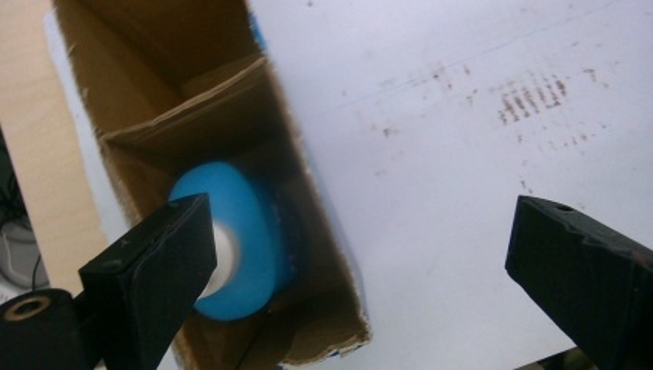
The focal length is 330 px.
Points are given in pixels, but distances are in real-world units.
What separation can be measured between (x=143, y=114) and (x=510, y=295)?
0.355 m

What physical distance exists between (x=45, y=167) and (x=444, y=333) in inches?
17.65

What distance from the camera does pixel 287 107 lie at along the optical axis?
0.172 m

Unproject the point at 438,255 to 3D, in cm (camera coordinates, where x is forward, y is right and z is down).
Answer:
(32.5, 11.0, 6.9)

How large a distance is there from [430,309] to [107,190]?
0.347 m

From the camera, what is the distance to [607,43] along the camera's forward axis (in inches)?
13.14

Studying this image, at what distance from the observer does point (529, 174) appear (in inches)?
12.90

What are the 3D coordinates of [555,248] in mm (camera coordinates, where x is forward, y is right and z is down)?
(77, 53, 15)

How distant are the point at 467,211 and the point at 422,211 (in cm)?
4.4

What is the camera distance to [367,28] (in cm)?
34.3

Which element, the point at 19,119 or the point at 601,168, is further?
the point at 19,119

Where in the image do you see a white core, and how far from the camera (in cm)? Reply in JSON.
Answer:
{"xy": [233, 241], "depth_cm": 15.0}

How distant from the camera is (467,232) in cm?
32.6

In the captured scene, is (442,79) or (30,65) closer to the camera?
(442,79)

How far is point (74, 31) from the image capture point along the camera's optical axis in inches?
7.32

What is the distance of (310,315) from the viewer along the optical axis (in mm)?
256

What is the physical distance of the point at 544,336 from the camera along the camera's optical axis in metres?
0.317
